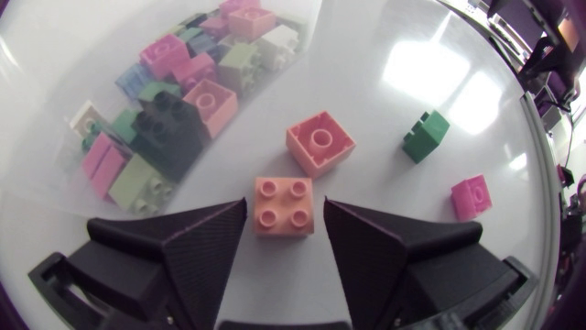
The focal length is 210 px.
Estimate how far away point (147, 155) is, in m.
0.096
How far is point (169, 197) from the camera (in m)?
0.120
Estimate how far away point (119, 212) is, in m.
0.115
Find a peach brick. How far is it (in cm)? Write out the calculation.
Pixel: (285, 203)
Edges: (252, 206), (312, 206)
Span in pixels = 312 - 252 = 60 px
Physical span ~ 3.0 cm
Distance from the camera = focal length * physical span / span in pixels = 210 * 3.0 / 60 = 10.5 cm
